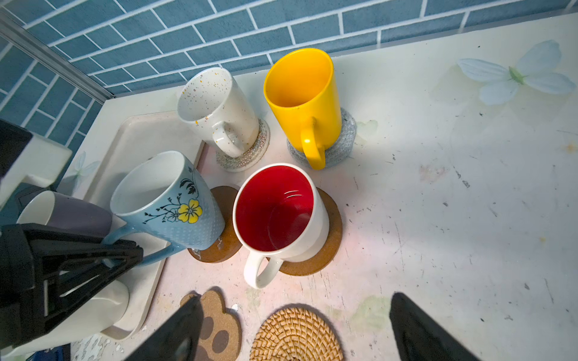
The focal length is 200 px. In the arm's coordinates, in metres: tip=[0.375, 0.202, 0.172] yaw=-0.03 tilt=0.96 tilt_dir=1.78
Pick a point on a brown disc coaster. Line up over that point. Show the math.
Brown disc coaster: pixel (225, 246)
Going straight down, the gripper lands at: (337, 298)
Gap right in the image ~ -0.145 m
Gap up in the image ~ 0.061 m
Image right, in the arm's axes = (cos(yaw), sin(yaw)) = (cos(-0.03), sin(-0.03)) = (1.000, -0.030)
Image up, in the arm's axes = (-sin(yaw), cos(yaw)) = (0.030, 1.000)
Move = gap right * image right + gap up * image up = -0.145 * (1.000, -0.030) + 0.061 * (0.030, 1.000) = (-0.143, 0.065) m
Target = tip + move = (0.375, 0.202) + (-0.143, 0.065) = (0.232, 0.267) m
Length of the move = sqrt((-0.143)**2 + 0.065**2) = 0.157 m
Lined up already (within 0.02 m)? 0.157 >= 0.02, so no
